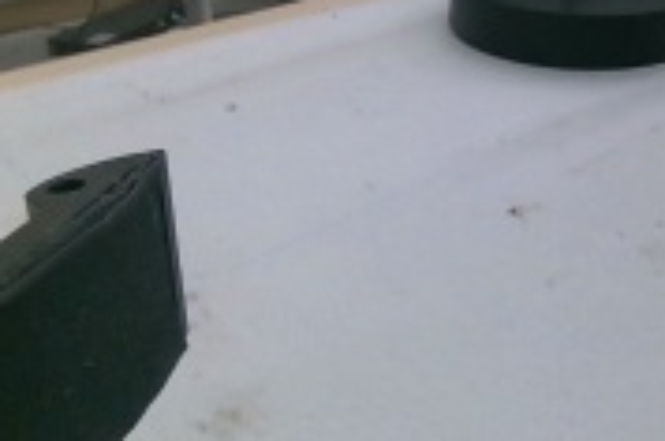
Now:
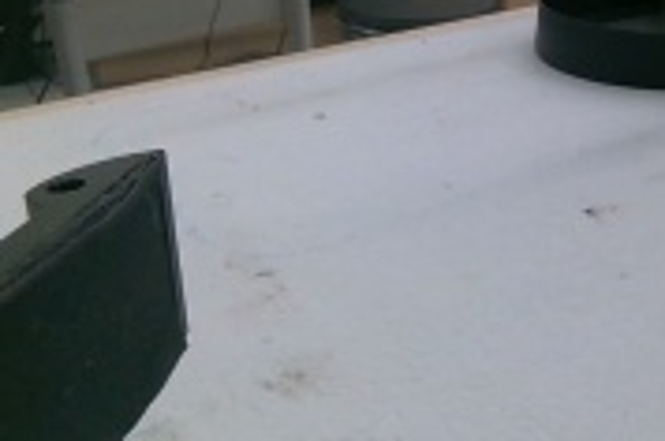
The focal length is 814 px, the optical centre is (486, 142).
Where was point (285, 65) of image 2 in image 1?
[189, 44]
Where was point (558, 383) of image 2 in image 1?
[494, 405]
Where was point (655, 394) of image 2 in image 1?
[588, 411]
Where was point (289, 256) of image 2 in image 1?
[212, 274]
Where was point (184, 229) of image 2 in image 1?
hidden
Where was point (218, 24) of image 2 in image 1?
out of view
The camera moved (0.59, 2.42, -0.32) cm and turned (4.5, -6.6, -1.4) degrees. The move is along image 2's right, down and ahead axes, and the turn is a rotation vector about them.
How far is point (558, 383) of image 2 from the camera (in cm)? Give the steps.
Match in image 1: (494, 405)
Lens distortion: small
Corrected for the turn = (494, 405) rotated by (-4.5, 6.6, 1.4) degrees = (582, 481)
Disparity in y = 481 − 383 = 98 px
Pixels from centre = 481 − 142 = 339 px
Depth = (focal length × move down − pixels from centre × move ahead) ÷ disparity = (814 × 2.42 − 339 × (-0.32)) ÷ 98 = (1969.88 − (-108.48)) ÷ 98 = 2078.36 ÷ 98 = 21.2 cm
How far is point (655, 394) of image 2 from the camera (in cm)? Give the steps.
Match in image 1: (588, 411)
Lens distortion: small
Corrected for the turn = (588, 411) rotated by (-4.5, 6.6, 1.4) degrees = (682, 494)
Disparity in y = 494 − 394 = 100 px
Pixels from centre = 494 − 142 = 352 px
Depth = (focal length × move down − pixels from centre × move ahead) ÷ disparity = (814 × 2.42 − 352 × (-0.32)) ÷ 100 = (1969.88 − (-112.64)) ÷ 100 = 2082.52 ÷ 100 = 20.8 cm
